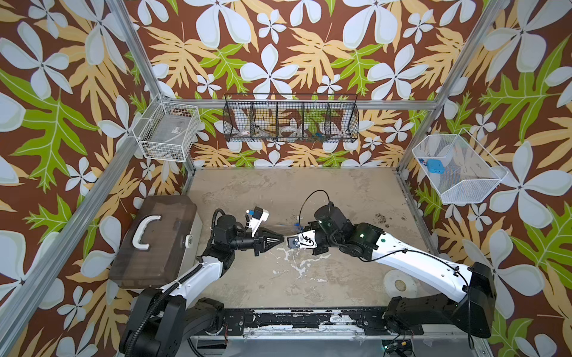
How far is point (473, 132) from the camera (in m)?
0.776
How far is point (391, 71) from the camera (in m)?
0.859
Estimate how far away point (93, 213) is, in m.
0.578
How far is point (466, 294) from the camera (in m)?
0.404
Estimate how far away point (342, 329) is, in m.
0.748
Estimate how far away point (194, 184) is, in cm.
118.4
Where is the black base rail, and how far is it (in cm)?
(244, 321), 76.0 cm
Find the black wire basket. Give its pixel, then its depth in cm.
(252, 118), 98.8 cm
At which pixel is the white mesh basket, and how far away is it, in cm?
(462, 171), 82.3 cm
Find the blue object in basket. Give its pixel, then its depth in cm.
(434, 166), 87.1 cm
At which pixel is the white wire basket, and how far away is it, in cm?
(167, 131), 87.2 cm
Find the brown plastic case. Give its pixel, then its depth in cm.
(160, 228), 77.8 cm
